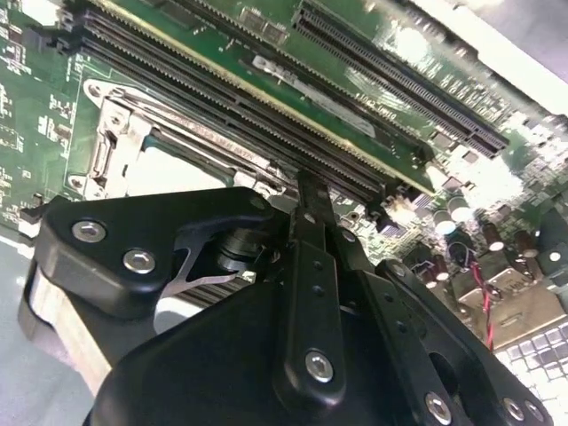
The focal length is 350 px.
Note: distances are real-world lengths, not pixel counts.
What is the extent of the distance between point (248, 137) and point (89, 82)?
69mm

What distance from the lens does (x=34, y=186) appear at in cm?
18.7

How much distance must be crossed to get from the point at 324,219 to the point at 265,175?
4.4cm

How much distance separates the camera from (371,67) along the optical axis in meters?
0.119

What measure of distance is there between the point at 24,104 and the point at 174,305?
0.461ft

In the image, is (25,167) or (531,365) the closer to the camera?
(531,365)

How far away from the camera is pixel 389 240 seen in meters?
0.180

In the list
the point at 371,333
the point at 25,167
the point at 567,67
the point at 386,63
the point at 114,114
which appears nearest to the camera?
the point at 567,67

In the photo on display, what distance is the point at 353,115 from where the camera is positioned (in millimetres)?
127

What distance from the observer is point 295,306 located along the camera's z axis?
0.243 feet

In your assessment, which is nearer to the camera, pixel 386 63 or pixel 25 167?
pixel 386 63

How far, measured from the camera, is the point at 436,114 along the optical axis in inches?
4.95

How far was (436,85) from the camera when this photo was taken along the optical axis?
4.98 inches

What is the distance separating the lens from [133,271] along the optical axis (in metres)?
0.068

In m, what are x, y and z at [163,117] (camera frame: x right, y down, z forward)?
(-0.050, -0.039, 0.148)

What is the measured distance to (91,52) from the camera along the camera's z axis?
0.432 ft

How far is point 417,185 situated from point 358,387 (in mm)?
73

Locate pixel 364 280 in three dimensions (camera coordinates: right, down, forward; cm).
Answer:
(2.2, 1.9, 9.5)

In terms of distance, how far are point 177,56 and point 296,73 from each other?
47 millimetres

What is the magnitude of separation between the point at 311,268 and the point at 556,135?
11.8 cm

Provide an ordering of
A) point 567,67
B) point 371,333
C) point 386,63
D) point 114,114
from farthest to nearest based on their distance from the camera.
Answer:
1. point 114,114
2. point 386,63
3. point 371,333
4. point 567,67

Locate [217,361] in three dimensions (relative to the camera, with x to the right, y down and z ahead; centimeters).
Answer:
(-1.2, 2.7, 6.2)

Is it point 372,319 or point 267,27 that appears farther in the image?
point 267,27
